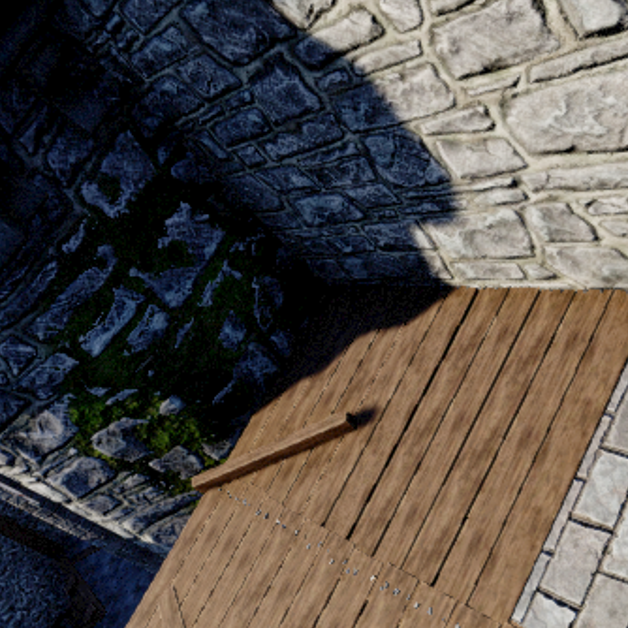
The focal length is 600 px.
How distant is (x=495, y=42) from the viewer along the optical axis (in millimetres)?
3523

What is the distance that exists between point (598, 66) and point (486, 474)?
8.88ft

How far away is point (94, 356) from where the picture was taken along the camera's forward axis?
5812 millimetres

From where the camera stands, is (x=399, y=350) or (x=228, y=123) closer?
(x=228, y=123)

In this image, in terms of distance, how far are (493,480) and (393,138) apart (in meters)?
2.54

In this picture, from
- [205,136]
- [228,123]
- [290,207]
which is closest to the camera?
[228,123]

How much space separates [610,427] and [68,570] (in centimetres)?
1470

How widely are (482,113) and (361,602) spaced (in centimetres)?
347

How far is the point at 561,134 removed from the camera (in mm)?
3878

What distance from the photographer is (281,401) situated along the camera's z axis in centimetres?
655

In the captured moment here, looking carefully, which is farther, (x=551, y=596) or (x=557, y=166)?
(x=557, y=166)

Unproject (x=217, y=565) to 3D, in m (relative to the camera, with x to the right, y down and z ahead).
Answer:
(-0.95, 2.43, 5.63)

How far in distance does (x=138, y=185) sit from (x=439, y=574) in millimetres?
4280

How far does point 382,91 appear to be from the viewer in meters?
4.20

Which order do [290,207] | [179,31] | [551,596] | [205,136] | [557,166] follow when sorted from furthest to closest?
1. [290,207]
2. [205,136]
3. [179,31]
4. [557,166]
5. [551,596]

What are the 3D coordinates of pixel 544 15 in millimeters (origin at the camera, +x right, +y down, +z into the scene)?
(1077, -1445, 3280)

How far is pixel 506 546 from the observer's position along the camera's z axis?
4198 mm

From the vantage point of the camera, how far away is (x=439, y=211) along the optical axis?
5.08m

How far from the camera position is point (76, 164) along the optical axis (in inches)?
211

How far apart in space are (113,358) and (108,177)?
70.3 inches

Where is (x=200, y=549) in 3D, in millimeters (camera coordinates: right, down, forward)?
(-1172, 2404, 5893)

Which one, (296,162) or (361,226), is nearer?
(296,162)

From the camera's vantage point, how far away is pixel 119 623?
12.0 metres
